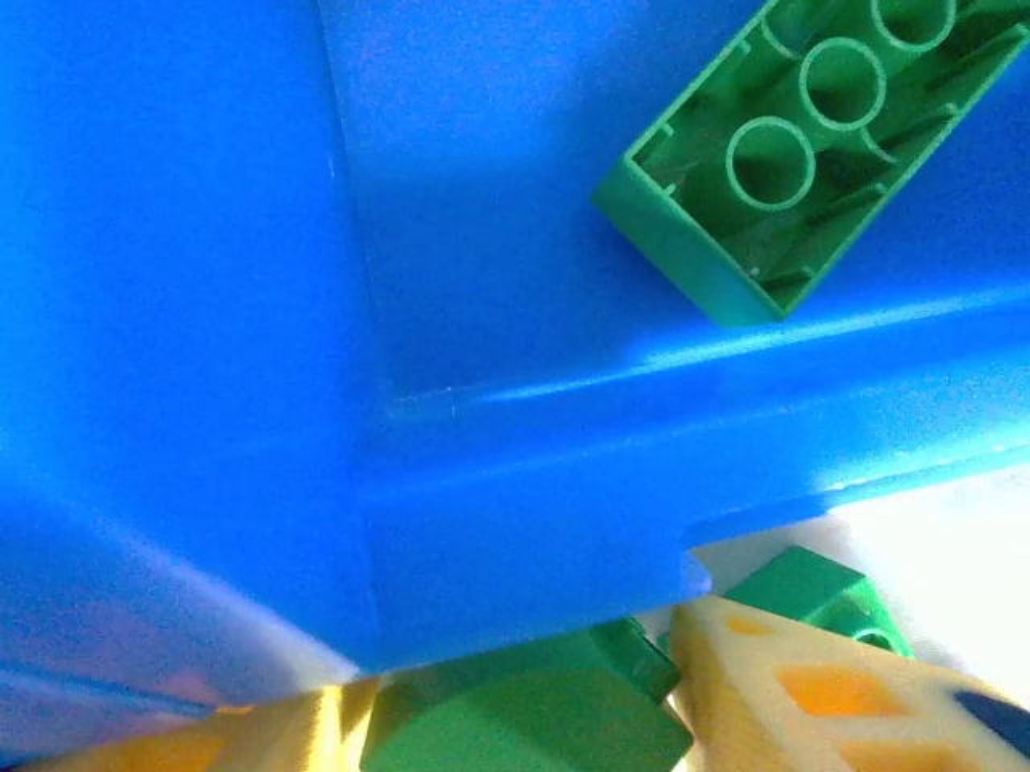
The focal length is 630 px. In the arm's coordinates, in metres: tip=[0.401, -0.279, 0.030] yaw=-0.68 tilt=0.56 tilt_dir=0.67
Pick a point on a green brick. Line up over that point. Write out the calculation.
Green brick: pixel (567, 703)
Going straight down, the gripper lands at: (522, 583)
Offset right in the image ≈ 0.003 m
Offset up in the image ≈ -0.010 m
Image right, in the arm's axes = (cos(yaw), sin(yaw)) = (cos(-0.68), sin(-0.68)) = (0.778, -0.629)
Image up, in the arm's axes = (-sin(yaw), cos(yaw)) = (0.629, 0.778)
Move = offset right × image right + offset up × image up = 0.003 × (0.778, -0.629) + (-0.010) × (0.629, 0.778) = (-0.004, -0.010) m
Target = tip + move = (0.401, -0.279) + (-0.004, -0.010) = (0.397, -0.289) m
Length of the move = √((-0.004)² + (-0.010)²) = 0.011 m
Lined up to begin with (within 0.02 m)? 0.011 < 0.02, so yes
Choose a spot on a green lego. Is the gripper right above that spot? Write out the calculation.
Green lego: pixel (856, 124)
Going straight down, the gripper lands at: (522, 583)
Offset right in the image ≈ 0.046 m
Offset up in the image ≈ 0.067 m
Image right, in the arm's axes = (cos(yaw), sin(yaw)) = (cos(-0.68), sin(-0.68)) = (0.778, -0.629)
Image up, in the arm's axes = (-sin(yaw), cos(yaw)) = (0.629, 0.778)
Move = offset right × image right + offset up × image up = 0.046 × (0.778, -0.629) + 0.067 × (0.629, 0.778) = (0.078, 0.023) m
Target = tip + move = (0.401, -0.279) + (0.078, 0.023) = (0.479, -0.256) m
Length of the move = √(0.078² + 0.023²) = 0.081 m
Lined up (within 0.02 m)? 0.081 ≥ 0.02, so no
